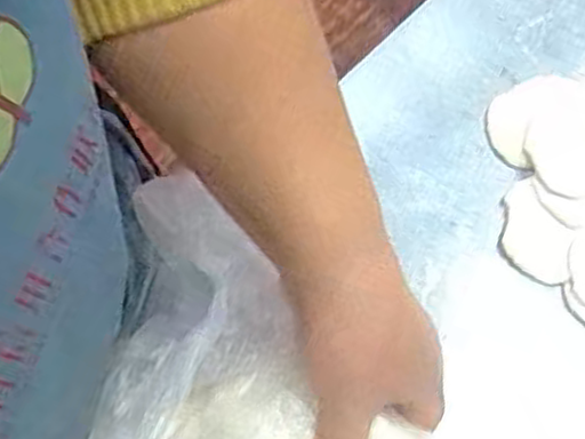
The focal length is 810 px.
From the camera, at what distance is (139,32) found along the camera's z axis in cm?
30.2

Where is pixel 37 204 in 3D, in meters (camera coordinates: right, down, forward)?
(-0.069, -0.003, 0.237)

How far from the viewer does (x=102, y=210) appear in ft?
0.905

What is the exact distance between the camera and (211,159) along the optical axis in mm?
329

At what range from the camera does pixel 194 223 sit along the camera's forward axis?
1.347 feet

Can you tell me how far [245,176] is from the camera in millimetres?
325

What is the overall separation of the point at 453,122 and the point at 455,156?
0.066ft

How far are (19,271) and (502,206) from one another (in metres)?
0.292

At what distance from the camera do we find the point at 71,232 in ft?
0.846

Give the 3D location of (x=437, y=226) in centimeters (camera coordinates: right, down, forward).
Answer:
(8.2, 0.4, 45.8)

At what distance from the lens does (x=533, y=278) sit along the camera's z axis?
0.438 meters

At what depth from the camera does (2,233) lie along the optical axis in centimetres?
22.5

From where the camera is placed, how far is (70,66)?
0.812ft

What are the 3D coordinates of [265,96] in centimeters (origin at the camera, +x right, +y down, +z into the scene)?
(-0.9, -4.4, 30.6)

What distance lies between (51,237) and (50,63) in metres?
0.048
